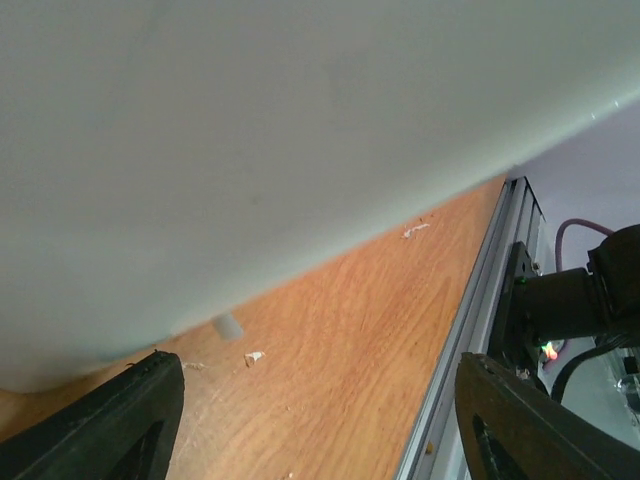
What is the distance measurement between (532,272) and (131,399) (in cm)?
46.8

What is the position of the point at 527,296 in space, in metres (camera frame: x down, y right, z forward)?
(0.056, 0.198, 0.365)

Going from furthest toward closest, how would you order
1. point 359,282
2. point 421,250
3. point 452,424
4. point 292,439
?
point 421,250 → point 452,424 → point 359,282 → point 292,439

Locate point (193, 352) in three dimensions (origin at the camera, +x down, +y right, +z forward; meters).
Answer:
(0.039, -0.041, 0.131)

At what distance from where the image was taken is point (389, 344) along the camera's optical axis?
0.216 metres

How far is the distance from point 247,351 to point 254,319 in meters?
0.013

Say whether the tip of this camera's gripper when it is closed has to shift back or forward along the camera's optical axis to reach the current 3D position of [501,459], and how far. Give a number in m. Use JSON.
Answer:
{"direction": "back", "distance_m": 0.018}

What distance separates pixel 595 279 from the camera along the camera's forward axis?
0.332m

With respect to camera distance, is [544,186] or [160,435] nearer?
[160,435]

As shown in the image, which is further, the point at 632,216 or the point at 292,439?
the point at 632,216

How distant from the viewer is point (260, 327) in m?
0.154

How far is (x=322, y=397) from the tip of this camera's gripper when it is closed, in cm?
8.0

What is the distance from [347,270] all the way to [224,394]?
9.4cm

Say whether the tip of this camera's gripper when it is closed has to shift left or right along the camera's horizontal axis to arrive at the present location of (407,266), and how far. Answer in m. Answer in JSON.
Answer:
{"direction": "right", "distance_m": 0.059}

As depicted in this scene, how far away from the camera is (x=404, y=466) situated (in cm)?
19.6

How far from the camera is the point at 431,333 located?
0.837ft

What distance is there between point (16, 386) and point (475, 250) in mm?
349

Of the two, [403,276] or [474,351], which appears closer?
[403,276]

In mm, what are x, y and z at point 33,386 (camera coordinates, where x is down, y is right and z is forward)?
(36, -69, 94)

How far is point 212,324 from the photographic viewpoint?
139 mm

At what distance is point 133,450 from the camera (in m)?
0.080

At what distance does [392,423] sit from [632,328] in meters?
0.232

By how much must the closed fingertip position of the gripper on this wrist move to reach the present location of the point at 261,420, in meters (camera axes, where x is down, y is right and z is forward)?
(0.033, -0.021, 0.047)

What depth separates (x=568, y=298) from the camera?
33.8cm

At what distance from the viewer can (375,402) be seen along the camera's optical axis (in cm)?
19.3

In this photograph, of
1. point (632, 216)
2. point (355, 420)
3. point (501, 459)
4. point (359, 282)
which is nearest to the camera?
point (501, 459)

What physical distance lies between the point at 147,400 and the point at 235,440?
6.6 centimetres
